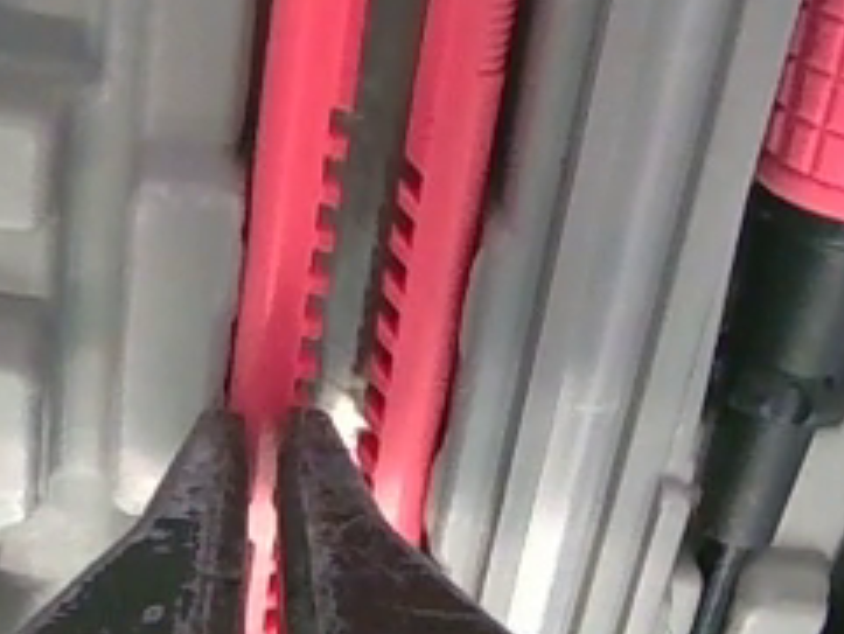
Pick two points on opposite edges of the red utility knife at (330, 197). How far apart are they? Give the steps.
Real span ≈ 2.3 cm
Edges: (250, 187), (479, 218)
Apparent span = √((479 - 250)² + (218 - 187)²) = 231 px
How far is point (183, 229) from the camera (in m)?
0.140
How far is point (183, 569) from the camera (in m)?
0.097
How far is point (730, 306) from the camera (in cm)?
14.1
